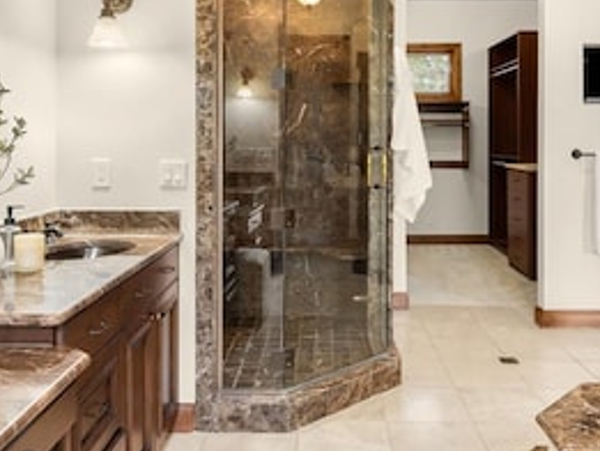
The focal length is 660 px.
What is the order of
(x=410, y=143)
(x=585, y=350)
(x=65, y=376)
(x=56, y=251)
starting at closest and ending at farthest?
(x=65, y=376) → (x=56, y=251) → (x=410, y=143) → (x=585, y=350)

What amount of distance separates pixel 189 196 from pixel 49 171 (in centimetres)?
60

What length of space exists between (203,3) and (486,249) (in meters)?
5.29

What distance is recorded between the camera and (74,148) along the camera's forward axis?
113 inches

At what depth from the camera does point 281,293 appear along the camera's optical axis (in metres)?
3.12

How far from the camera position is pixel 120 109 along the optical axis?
2.84m

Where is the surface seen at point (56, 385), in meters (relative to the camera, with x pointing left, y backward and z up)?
(0.50, -1.42, -0.32)

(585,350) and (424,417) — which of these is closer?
(424,417)

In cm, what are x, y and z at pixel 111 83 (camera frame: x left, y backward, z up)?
(81, -282, 62)

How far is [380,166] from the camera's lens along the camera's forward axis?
333 cm

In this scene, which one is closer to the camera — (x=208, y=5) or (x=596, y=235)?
(x=208, y=5)

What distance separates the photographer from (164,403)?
2772mm

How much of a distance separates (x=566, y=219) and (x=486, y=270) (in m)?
1.91

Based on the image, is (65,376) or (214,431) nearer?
(65,376)

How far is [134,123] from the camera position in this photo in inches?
112

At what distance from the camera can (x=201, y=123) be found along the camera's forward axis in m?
2.81

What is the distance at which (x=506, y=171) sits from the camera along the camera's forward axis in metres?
6.53

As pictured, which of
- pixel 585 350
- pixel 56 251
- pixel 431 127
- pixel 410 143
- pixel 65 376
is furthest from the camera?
pixel 431 127

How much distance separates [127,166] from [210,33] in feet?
2.22

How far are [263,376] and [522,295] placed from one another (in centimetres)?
299

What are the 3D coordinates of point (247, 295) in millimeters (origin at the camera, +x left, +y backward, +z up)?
(236, -3079, -302)

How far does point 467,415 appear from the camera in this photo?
3109 millimetres

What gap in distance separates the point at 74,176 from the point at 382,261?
154 cm
